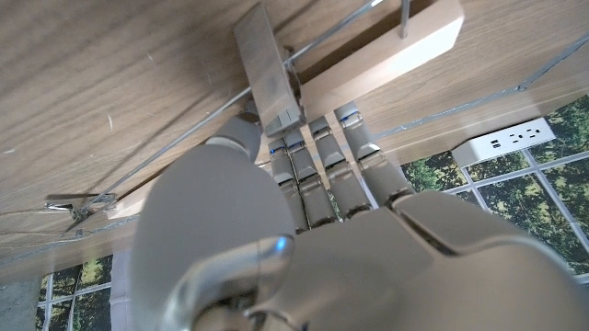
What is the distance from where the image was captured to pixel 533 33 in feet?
0.426

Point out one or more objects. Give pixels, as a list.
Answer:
- wooden bar (386, 55)
- white power strip (511, 138)
